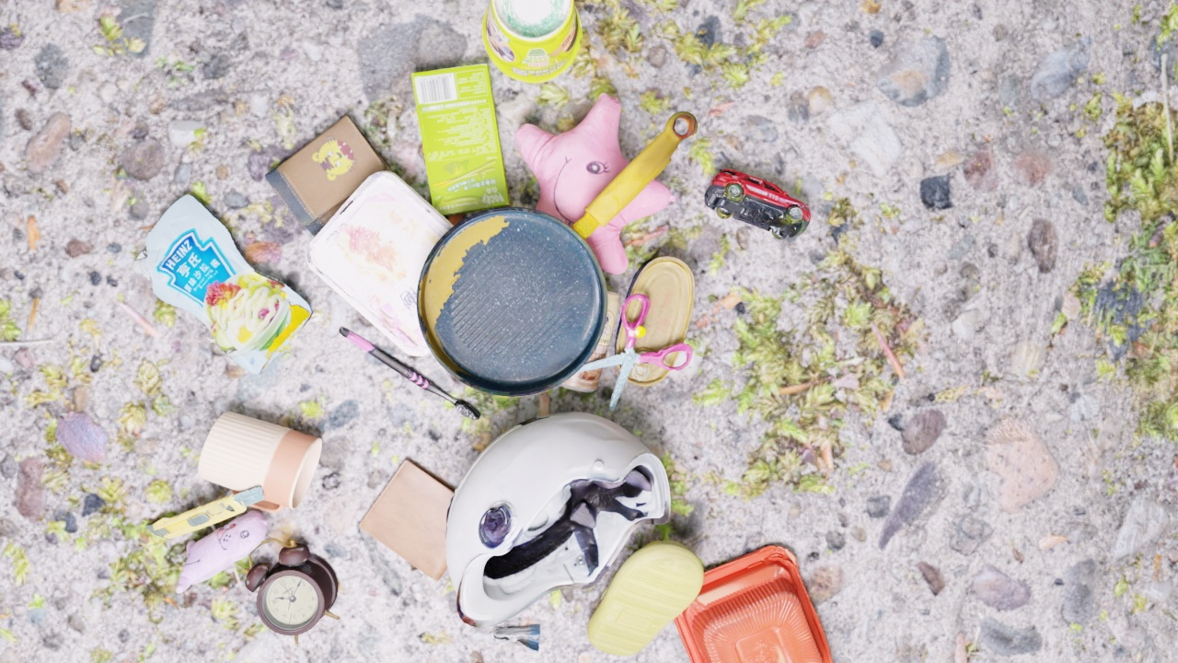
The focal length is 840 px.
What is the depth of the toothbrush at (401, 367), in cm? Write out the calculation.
Edges: (340, 329), (480, 417)
Real size parallel to the image plane: about 18.9 cm
Size in pixels = sqrt((480 - 340)^2 + (417 - 329)^2) = 165 px
Depth = focal length * real size / size in pixels = 840 * 18.9 / 165 = 96.2 cm
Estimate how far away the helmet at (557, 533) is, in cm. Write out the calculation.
Edges: (445, 558), (662, 463)
Real size parallel to the image plane: about 25.4 cm
Size in pixels = sqrt((662 - 445)^2 + (558 - 463)^2) = 237 px
Depth = focal length * real size / size in pixels = 840 * 25.4 / 237 = 90.0 cm
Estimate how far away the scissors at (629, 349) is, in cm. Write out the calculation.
Edges: (610, 409), (687, 343)
Real size parallel to the image plane: about 11.2 cm
Size in pixels = sqrt((687 - 610)^2 + (409 - 343)^2) = 101 px
Depth = focal length * real size / size in pixels = 840 * 11.2 / 101 = 93.1 cm
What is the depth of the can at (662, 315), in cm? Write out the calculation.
Edges: (669, 256), (640, 386)
Real size parallel to the image plane: about 15.1 cm
Size in pixels = sqrt((669 - 640)^2 + (386 - 256)^2) = 133 px
Depth = focal length * real size / size in pixels = 840 * 15.1 / 133 = 95.4 cm
